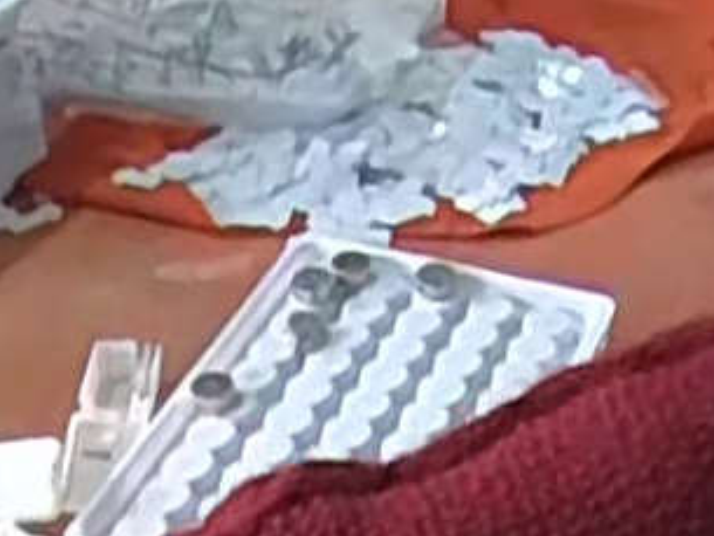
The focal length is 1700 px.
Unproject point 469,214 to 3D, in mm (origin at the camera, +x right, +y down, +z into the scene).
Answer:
(35, -17, 522)

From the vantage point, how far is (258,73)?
0.550 metres

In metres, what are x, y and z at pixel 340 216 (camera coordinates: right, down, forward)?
(-0.005, -0.016, 0.522)

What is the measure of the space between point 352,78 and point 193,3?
82 mm

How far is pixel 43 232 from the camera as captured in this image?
0.534 metres

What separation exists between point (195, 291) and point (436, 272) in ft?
0.253

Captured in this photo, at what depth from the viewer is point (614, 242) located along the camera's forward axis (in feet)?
1.646

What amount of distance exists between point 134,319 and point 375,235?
0.078 m

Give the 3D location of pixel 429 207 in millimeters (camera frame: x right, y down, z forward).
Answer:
(23, -19, 528)

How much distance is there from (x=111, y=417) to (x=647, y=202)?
184 mm

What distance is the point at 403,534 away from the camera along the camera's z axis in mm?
296

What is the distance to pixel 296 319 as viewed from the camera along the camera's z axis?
0.457m

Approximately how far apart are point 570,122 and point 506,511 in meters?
0.280

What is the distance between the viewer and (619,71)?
0.580 m

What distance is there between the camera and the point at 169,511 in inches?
15.96

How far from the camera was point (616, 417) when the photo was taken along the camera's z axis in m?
0.315

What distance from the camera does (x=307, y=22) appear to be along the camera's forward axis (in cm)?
58.1
